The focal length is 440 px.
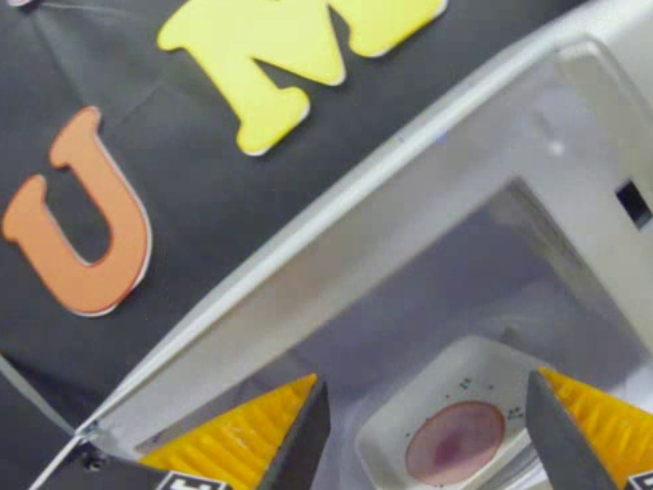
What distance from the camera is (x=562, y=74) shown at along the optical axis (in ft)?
0.39

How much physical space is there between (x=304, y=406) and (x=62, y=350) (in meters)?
0.79

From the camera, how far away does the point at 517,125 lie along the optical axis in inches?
5.13

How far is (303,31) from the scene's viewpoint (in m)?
0.53

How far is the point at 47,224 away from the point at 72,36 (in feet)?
1.16

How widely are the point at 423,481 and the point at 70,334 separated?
702mm

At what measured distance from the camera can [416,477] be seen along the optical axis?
244 mm

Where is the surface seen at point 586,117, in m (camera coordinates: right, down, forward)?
(0.090, -0.051, 0.124)

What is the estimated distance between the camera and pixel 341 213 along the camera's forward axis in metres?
0.15

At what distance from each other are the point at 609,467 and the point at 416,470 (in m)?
0.21

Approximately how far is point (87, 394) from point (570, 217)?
2.945 ft

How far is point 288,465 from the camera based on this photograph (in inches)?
4.16

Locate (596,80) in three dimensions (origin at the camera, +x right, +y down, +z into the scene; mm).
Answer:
(83, -58, 106)

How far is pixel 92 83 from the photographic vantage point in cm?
56.4

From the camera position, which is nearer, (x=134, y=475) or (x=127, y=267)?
(x=134, y=475)

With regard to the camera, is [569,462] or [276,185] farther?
[276,185]

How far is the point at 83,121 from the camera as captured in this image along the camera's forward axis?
583 millimetres

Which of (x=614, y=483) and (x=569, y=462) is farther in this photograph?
(x=569, y=462)

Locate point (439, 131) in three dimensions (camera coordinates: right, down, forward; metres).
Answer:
(0.037, -0.043, 0.136)

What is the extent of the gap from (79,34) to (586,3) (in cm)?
78.9

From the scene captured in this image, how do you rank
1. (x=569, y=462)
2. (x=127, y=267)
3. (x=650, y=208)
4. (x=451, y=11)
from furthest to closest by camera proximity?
(x=127, y=267) > (x=451, y=11) > (x=650, y=208) > (x=569, y=462)

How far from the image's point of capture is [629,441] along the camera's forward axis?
7.9 cm

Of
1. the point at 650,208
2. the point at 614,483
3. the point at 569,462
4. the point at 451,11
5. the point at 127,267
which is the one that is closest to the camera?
the point at 614,483
